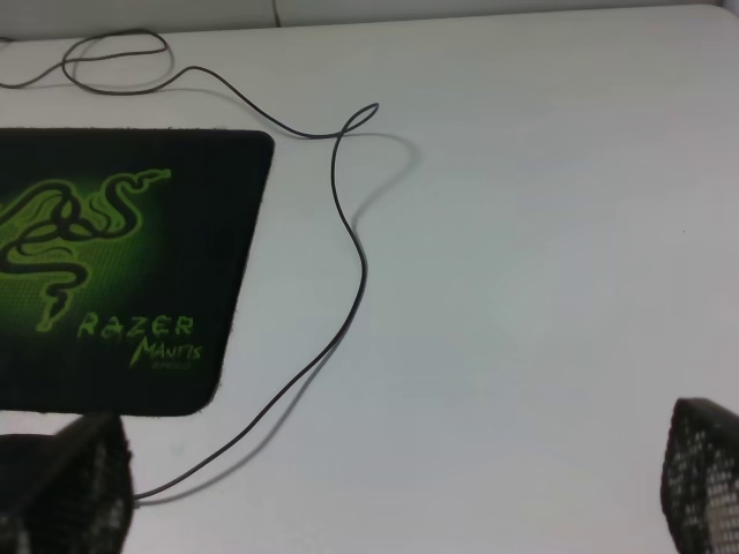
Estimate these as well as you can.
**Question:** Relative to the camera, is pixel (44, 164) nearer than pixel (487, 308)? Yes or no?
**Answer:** no

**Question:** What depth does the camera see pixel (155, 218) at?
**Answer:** approximately 0.502 m

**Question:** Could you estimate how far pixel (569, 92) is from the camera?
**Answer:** approximately 0.563 m

